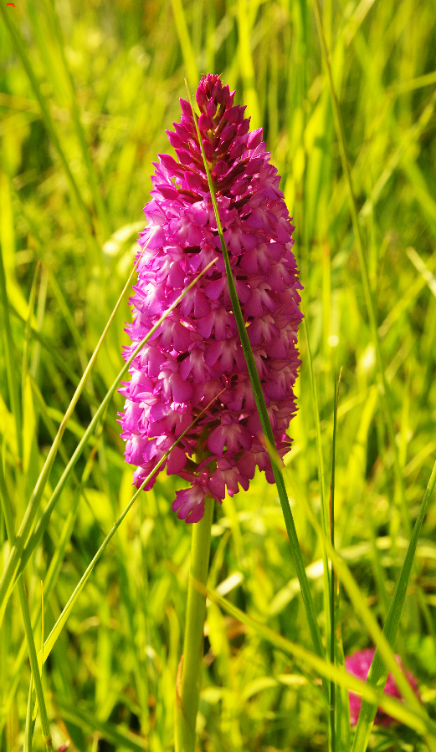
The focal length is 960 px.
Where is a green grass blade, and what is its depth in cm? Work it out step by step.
Position in the image: (266, 423)
Edges: (187, 84), (325, 690)
Size in pixels = sqrt((325 - 187)**2 + (690 - 84)**2) = 622 px
Physical size ~ 11.0 cm
Depth = focal length * physical size / size in pixels = 960 * 11.0 / 622 = 17.0 cm
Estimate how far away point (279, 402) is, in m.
0.20
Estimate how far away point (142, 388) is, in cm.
19.5
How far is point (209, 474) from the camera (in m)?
0.20
